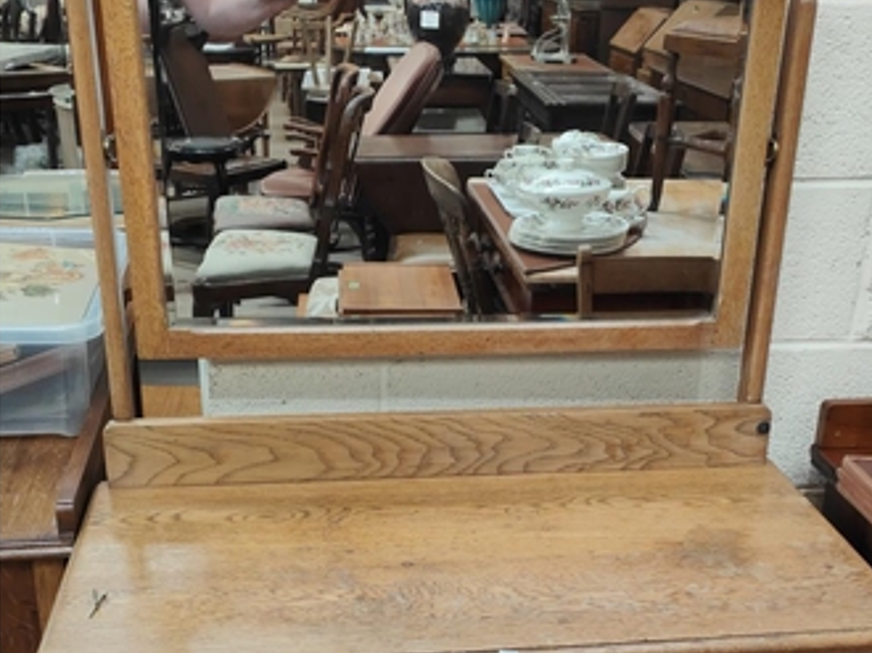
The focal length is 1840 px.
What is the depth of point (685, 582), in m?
2.039
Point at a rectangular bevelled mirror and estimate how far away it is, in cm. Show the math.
Pixel: (543, 96)
Endpoints: (114, 101), (770, 122)
Span in the image = √((770 - 114)² + (122 - 101)²) = 656 px
Physical span ≈ 73.9 cm
Depth = focal length · physical span / span in the image = 1840 · 73.9 / 656 = 207.3 cm
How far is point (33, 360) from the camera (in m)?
2.316
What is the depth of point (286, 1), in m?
2.011
